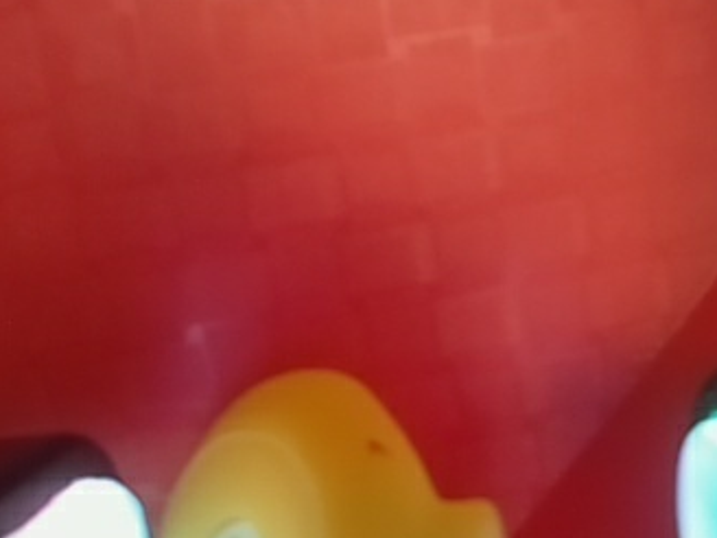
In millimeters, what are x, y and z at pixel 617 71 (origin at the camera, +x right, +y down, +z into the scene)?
(26, -20, 69)

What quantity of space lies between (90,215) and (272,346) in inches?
0.84

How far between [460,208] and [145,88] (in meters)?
0.032

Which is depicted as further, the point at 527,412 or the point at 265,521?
the point at 527,412

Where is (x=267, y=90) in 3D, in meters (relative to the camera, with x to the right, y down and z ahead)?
(-0.009, -0.017, 0.068)

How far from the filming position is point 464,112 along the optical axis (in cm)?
6.9

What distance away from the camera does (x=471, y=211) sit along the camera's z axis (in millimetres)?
72

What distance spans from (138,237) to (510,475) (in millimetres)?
46

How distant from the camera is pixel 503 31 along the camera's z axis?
0.068 meters

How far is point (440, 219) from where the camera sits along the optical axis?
0.072 meters

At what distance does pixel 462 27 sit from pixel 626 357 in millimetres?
39

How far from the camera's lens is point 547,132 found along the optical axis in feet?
0.231

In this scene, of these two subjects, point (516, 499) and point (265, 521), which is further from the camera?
point (516, 499)

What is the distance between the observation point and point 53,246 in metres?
0.070

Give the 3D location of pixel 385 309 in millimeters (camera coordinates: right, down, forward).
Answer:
(3, 4, 73)

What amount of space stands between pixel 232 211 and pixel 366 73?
0.018 metres

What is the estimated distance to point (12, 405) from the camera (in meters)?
0.073

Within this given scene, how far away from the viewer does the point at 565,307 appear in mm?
75

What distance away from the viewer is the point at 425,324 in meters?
0.074
